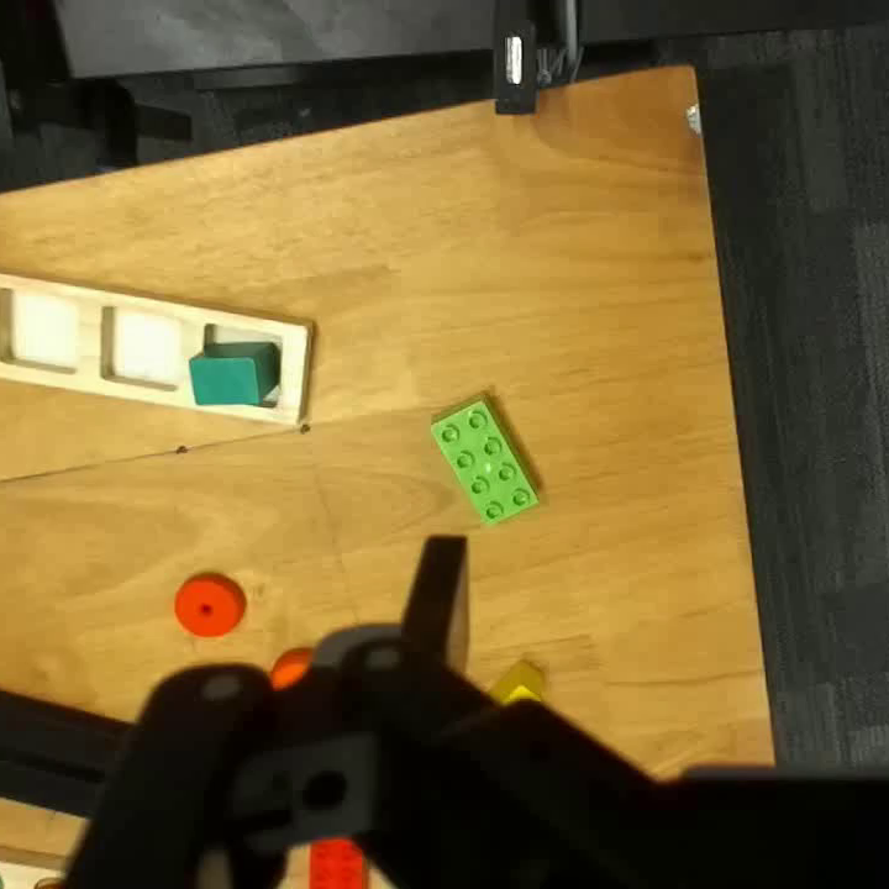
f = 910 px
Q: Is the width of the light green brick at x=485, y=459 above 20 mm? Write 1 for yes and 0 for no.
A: 1
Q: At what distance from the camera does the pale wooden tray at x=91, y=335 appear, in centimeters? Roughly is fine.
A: 46 cm from the camera.
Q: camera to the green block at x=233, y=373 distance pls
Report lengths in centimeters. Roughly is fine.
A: About 44 cm.
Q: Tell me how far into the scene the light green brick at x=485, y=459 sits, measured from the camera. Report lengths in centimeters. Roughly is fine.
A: About 47 cm from the camera.
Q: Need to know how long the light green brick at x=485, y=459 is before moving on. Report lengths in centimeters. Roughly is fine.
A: It's 7 cm long.
